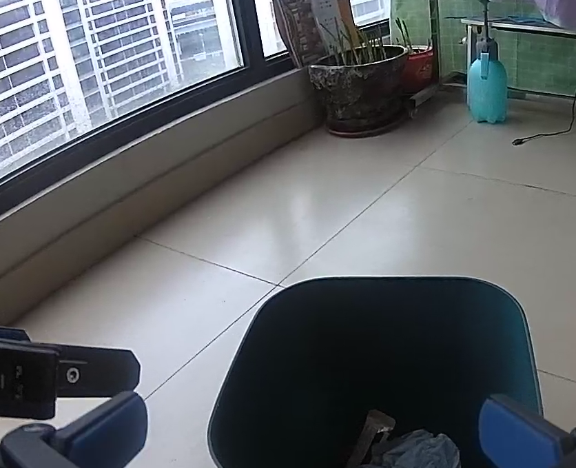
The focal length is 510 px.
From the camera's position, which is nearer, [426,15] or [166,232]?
[166,232]

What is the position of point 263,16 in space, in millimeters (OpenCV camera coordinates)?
(-88, -725, 1581)

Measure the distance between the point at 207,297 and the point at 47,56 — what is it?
2.354 ft

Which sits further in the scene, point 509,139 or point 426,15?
point 426,15

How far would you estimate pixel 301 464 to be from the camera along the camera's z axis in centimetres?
48.5

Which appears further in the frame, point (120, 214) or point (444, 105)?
point (444, 105)

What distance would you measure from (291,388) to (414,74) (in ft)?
4.873

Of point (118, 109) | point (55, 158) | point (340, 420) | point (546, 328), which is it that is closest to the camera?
point (340, 420)

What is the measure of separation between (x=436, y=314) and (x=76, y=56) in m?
1.114

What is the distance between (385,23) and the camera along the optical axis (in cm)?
200.6

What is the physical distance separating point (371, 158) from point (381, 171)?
0.321ft

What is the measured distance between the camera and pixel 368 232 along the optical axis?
1081mm

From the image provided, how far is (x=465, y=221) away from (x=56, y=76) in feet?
3.367

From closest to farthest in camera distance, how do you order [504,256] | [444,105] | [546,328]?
[546,328] → [504,256] → [444,105]

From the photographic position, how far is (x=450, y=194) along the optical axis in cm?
117.5

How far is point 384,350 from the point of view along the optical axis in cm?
46.7

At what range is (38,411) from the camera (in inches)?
5.16

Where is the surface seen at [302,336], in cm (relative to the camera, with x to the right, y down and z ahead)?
(1.3, 9.4, 46.5)

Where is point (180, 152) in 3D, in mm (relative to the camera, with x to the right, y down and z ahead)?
(-290, -220, 1334)

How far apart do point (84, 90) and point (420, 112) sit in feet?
3.728

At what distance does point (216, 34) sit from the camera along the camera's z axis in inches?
58.20

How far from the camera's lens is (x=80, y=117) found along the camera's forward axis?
3.939 feet

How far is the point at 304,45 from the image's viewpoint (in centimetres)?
170.6
